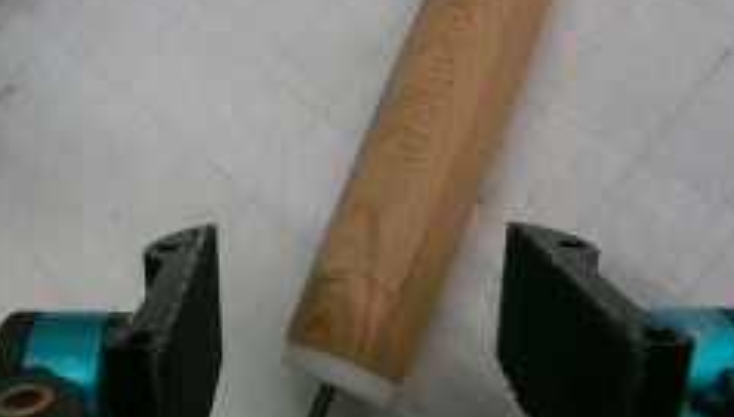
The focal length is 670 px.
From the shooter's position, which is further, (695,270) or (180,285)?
(695,270)

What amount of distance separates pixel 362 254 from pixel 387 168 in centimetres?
1.6

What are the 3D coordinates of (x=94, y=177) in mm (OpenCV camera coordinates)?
(-69, -8, 165)

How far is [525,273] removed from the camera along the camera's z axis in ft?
0.284

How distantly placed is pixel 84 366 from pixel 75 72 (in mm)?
137

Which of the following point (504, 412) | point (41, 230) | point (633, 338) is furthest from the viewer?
point (41, 230)

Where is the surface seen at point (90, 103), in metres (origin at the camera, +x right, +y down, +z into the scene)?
(-0.075, -0.028, 0.177)

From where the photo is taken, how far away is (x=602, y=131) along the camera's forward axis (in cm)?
12.6

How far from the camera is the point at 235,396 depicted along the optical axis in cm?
12.8

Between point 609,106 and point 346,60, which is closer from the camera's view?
point 609,106

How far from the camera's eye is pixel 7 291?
159 mm

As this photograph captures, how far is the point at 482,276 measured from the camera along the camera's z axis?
0.400 feet

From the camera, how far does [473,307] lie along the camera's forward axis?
12.0cm

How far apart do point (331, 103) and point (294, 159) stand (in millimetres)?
15

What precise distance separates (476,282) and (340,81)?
56 mm

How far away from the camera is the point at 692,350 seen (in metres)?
0.065

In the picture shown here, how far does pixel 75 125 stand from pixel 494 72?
0.113 m

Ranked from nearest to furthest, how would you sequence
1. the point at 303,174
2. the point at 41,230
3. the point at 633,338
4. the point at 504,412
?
the point at 633,338 < the point at 504,412 < the point at 303,174 < the point at 41,230

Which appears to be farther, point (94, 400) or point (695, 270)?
point (695, 270)

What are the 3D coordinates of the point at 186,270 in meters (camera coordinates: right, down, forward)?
(-0.023, 0.008, 0.081)

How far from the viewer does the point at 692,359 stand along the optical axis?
0.234 ft

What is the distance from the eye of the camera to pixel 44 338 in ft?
0.238

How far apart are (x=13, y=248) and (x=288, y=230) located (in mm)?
80
